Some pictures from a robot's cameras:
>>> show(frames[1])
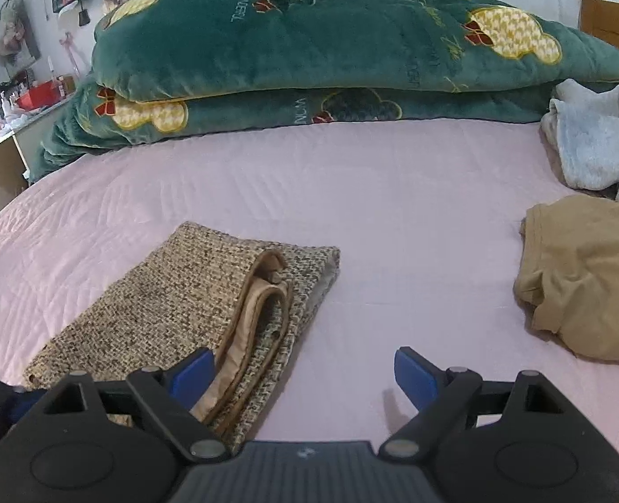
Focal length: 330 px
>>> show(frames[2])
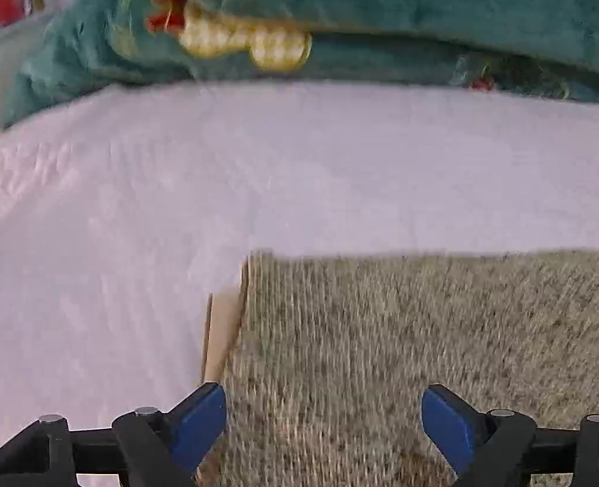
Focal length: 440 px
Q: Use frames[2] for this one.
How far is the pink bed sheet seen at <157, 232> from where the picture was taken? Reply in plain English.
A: Somewhere near 36.3 centimeters.
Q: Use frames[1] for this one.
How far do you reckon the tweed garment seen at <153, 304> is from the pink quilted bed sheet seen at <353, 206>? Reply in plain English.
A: approx 25.5 centimeters
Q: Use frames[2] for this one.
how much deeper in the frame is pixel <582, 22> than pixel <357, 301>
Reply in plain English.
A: 31.1 centimeters more distance.
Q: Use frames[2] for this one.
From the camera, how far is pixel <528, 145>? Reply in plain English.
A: Close to 47.9 centimeters.
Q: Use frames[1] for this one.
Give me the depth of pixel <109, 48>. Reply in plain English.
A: Its depth is about 53.8 centimeters.
